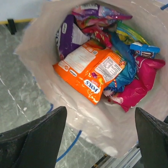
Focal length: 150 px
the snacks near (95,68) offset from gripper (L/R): left by 3.0 cm
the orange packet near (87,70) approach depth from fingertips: 18.5 cm
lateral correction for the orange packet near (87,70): left
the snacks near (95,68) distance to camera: 35.8 cm
